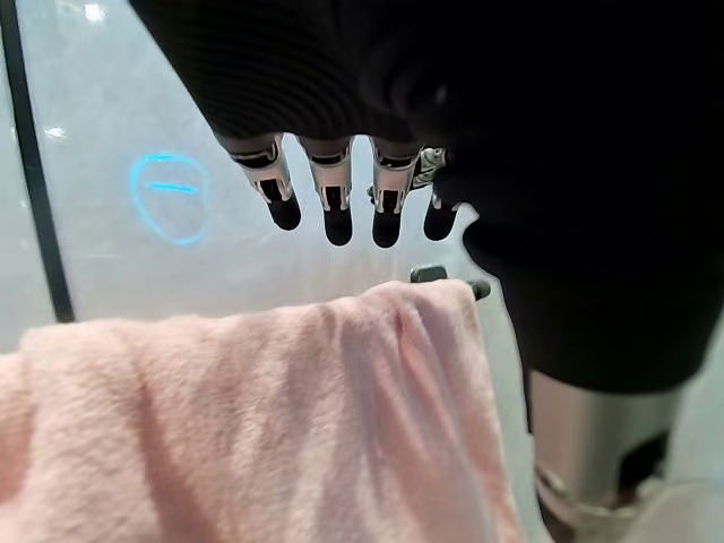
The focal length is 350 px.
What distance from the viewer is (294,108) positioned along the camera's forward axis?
8.3cm

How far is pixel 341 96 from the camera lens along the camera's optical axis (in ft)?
0.259

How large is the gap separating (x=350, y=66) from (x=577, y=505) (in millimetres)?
120

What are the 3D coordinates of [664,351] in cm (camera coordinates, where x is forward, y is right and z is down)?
(7.0, 5.8, 1.1)

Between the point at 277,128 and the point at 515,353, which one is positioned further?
the point at 515,353

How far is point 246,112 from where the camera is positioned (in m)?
0.086

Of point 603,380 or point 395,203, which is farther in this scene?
point 395,203

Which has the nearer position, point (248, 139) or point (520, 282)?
point (520, 282)

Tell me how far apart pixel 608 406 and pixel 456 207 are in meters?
0.102

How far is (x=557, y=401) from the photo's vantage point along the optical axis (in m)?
0.091

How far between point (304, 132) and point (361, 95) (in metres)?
0.025

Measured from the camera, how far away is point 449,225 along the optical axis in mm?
170

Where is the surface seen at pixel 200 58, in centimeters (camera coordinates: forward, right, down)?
(6.9, -3.3, -4.6)

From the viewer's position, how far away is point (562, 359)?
8.0cm

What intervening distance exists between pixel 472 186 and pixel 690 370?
0.207 ft

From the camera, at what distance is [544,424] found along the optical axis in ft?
0.325

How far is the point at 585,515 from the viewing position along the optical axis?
3.77 inches
